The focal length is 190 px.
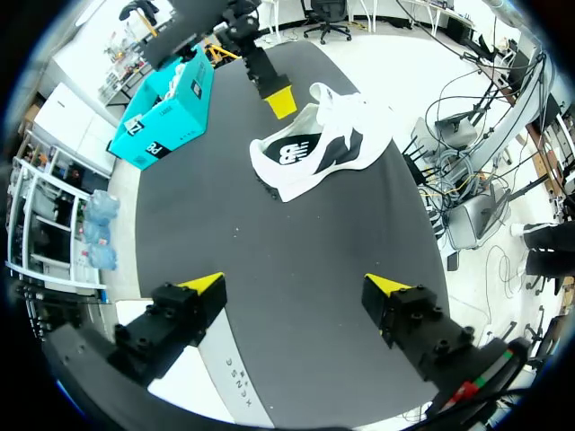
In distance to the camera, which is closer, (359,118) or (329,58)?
(359,118)

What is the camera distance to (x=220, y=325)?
274mm

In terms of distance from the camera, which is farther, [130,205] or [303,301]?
[130,205]

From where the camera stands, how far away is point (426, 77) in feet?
3.941

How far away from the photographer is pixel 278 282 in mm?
307

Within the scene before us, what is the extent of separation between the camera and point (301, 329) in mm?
277

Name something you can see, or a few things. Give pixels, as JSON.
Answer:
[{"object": "shoe", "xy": [310, 153]}]

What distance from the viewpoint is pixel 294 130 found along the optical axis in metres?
0.298

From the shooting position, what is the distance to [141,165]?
17.64 inches

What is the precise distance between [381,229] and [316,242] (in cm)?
11.4

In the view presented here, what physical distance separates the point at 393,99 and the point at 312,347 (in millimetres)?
1695

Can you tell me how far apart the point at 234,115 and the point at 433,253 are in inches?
21.74

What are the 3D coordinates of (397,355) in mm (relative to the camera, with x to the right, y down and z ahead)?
(191, 259, 226)

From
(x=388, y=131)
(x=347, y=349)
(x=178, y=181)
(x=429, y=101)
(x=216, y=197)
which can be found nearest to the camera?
(x=347, y=349)

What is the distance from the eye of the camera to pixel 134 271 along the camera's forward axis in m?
1.246

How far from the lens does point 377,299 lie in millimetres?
83

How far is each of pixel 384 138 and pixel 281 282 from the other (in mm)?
318

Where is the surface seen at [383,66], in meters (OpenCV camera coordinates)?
(0.929, -1.467, 1.331)
